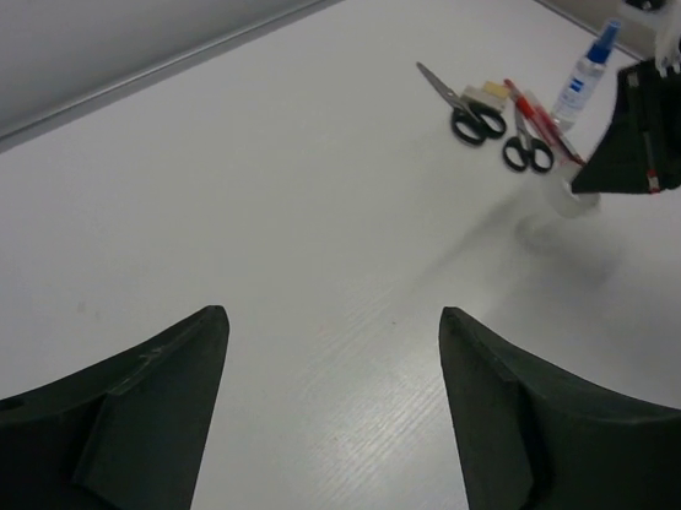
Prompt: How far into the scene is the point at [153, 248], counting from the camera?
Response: Its depth is about 44.9 centimeters.

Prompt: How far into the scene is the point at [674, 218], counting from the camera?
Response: Its depth is about 50.5 centimeters.

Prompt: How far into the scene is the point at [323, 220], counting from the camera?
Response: Its depth is about 47.7 centimeters.

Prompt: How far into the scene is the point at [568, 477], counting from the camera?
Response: Its depth is about 6.2 centimeters.

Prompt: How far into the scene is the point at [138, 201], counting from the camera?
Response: Its depth is about 47.6 centimeters.

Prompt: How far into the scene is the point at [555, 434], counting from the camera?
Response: Its depth is about 6.6 centimeters.

